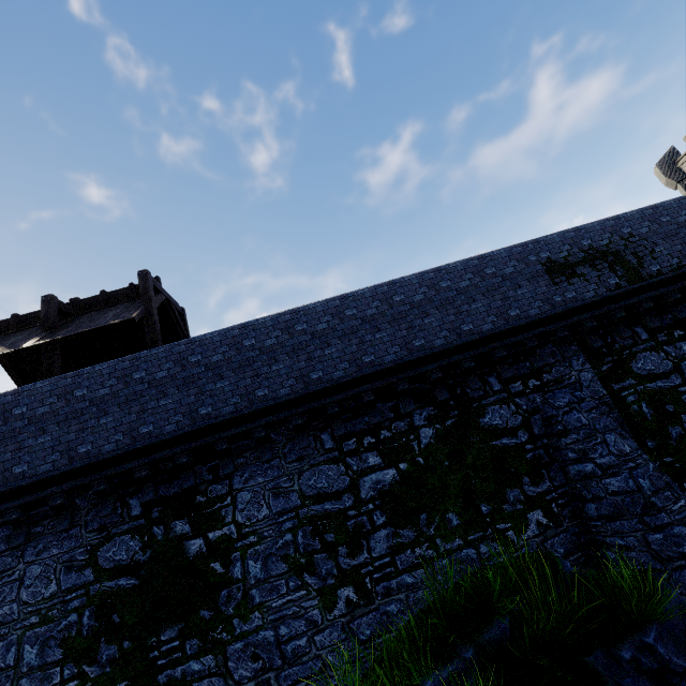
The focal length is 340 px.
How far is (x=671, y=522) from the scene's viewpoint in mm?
7289

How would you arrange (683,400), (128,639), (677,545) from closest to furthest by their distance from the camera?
(677,545), (128,639), (683,400)

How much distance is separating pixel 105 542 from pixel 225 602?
3255mm

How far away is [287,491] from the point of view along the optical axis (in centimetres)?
870

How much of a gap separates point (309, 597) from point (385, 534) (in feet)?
7.30

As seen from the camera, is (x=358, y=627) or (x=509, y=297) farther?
(x=509, y=297)

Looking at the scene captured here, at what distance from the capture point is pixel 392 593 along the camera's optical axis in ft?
26.2

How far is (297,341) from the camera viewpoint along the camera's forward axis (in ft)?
31.6

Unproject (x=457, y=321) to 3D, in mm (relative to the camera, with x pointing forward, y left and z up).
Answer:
(9906, -3297, 635)

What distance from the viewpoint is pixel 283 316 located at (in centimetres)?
988

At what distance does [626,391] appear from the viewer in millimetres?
9750

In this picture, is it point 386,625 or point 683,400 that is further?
point 683,400

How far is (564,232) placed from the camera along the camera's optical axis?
1108cm

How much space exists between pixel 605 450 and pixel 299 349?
8026 mm

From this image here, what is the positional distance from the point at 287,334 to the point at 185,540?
5.66 m

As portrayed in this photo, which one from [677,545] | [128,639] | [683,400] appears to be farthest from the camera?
[683,400]

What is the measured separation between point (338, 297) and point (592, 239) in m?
8.40

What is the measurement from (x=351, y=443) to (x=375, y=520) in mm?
1934

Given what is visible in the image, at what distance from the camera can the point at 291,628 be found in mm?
7711

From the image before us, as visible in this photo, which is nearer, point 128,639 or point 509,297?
point 128,639

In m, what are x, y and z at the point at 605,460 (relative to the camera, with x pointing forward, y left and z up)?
(8.22, -6.28, -2.81)

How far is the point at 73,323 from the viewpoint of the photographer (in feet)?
36.0

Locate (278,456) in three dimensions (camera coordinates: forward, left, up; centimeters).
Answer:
(901, 170, -297)
